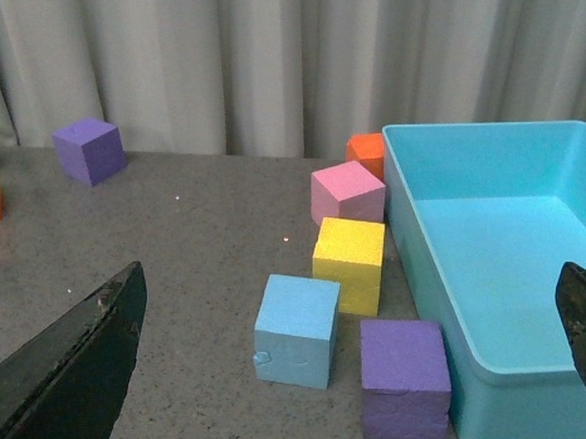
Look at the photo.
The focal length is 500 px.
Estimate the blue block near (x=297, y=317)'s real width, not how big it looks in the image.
about 6.0 cm

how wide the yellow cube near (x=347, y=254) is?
about 5.9 cm

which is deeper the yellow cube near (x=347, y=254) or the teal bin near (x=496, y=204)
the teal bin

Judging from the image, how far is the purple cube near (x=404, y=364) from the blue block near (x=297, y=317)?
about 8.6 cm

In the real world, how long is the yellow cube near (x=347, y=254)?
about 8.3 cm

